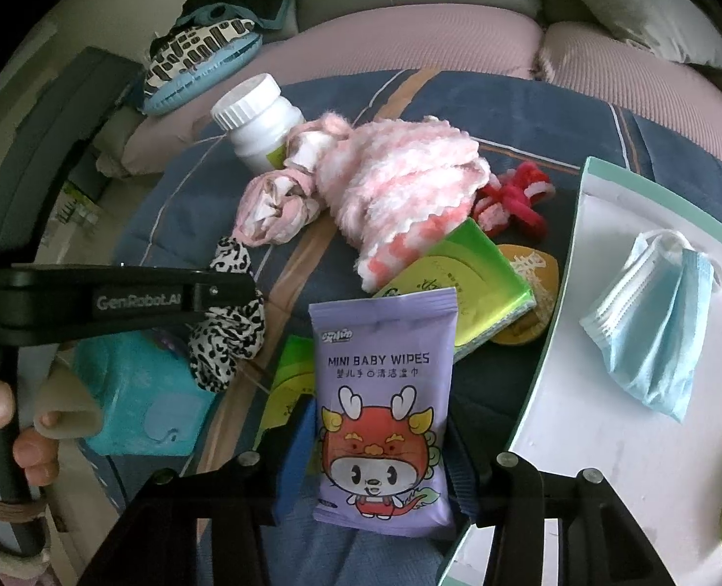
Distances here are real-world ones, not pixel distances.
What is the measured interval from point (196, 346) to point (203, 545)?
13.6cm

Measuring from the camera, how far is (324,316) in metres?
0.12

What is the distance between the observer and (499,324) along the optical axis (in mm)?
108

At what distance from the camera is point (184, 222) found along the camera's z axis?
267mm

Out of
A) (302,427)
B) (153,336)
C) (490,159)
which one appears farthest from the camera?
(490,159)

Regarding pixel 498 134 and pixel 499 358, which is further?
pixel 498 134

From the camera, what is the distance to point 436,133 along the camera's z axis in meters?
0.14

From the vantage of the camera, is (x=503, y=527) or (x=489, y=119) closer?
(x=503, y=527)

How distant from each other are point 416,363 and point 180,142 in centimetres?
91.1

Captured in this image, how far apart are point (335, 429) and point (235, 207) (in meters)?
0.22

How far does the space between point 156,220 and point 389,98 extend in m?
0.29

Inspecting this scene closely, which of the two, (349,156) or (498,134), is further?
(498,134)

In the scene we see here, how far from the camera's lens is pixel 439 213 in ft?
0.47

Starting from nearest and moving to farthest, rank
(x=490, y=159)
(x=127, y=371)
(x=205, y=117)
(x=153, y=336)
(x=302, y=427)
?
(x=302, y=427) < (x=127, y=371) < (x=153, y=336) < (x=490, y=159) < (x=205, y=117)

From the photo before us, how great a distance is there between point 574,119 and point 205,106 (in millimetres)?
784

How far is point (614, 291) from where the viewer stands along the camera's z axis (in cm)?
9.8

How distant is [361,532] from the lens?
110mm

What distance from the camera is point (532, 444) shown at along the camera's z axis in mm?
104

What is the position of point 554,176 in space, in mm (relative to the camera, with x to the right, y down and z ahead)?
(124, -80, 157)

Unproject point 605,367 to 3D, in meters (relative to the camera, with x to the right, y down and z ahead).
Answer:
(0.115, 0.032, 0.104)

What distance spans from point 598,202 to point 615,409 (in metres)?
0.12

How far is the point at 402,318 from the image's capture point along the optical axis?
102mm

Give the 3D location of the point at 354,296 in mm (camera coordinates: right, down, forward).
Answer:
(-3, 2, 166)
